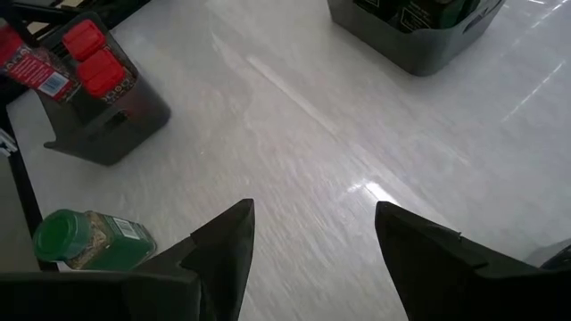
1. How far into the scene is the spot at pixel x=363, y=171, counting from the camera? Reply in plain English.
Around 13 inches.
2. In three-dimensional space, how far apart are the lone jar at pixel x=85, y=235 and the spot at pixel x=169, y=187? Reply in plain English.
5 inches
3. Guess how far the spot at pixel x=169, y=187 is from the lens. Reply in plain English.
About 15 inches from the camera.
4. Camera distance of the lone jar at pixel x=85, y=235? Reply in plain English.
Close to 10 inches.
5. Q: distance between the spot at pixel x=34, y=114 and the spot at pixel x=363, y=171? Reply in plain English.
Roughly 23 inches in a straight line.
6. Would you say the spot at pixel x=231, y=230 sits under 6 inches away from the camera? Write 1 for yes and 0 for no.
1
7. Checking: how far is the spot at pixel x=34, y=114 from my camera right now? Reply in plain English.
Close to 21 inches.
